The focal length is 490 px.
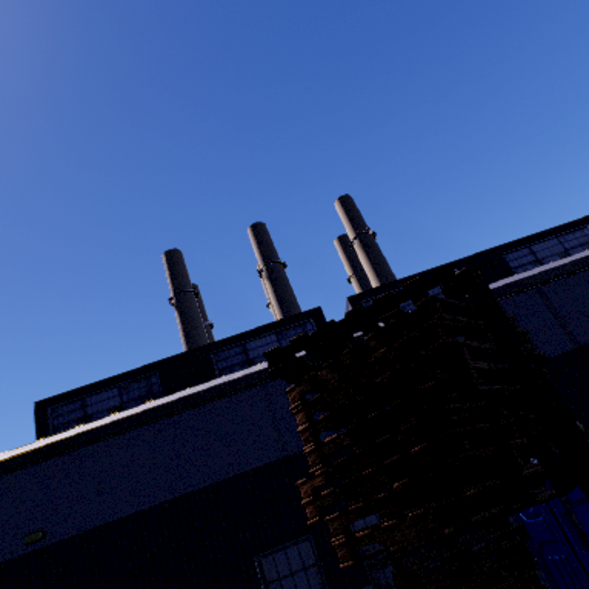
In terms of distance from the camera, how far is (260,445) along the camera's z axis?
44.5ft

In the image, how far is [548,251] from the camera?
1954 cm

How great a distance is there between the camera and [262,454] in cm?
1344

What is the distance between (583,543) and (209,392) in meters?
5.96

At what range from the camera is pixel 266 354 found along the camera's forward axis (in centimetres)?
476

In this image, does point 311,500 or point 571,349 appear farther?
point 571,349

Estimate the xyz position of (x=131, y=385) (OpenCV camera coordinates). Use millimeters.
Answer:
(-5921, 3307, 17969)

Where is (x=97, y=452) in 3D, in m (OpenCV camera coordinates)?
(-5.45, 4.40, 13.74)

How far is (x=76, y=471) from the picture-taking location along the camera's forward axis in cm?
1354

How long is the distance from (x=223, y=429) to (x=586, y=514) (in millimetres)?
9096

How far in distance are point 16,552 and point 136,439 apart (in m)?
3.84

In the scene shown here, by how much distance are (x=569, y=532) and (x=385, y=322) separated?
17.5 ft

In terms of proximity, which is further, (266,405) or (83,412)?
(83,412)

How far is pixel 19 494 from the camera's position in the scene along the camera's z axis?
1335 centimetres

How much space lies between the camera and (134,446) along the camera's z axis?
1376 centimetres

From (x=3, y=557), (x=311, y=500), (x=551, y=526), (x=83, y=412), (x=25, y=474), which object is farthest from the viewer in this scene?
(x=83, y=412)

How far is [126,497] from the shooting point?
13136 mm

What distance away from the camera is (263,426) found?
1379 centimetres

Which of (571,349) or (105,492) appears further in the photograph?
(571,349)

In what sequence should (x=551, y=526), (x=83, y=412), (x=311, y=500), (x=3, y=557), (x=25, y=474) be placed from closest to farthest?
(x=311, y=500) < (x=551, y=526) < (x=3, y=557) < (x=25, y=474) < (x=83, y=412)

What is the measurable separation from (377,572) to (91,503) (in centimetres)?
757

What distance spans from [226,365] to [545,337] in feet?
34.8

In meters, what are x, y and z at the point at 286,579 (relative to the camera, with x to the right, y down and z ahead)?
(-0.19, 6.97, 12.14)
